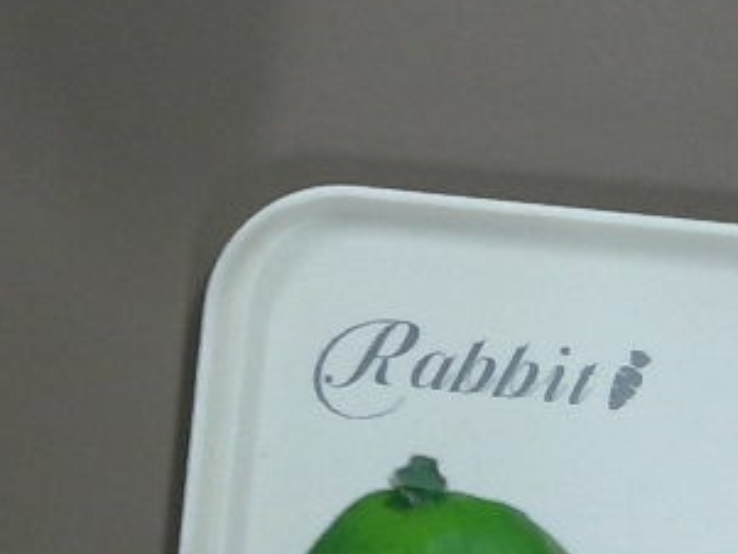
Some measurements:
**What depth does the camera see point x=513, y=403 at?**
It's 0.306 meters away.

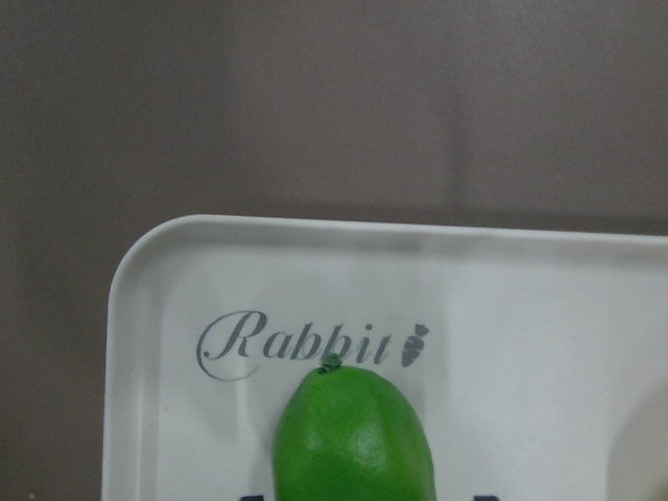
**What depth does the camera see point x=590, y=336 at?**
It's 0.180 meters away.

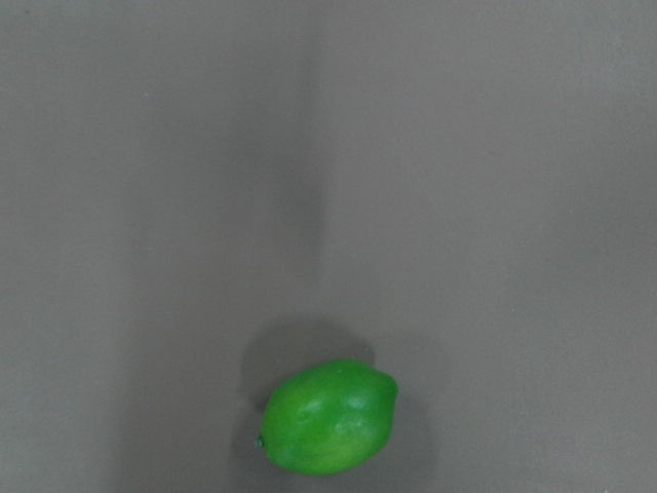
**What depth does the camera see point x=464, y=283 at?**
It's 0.263 meters away.

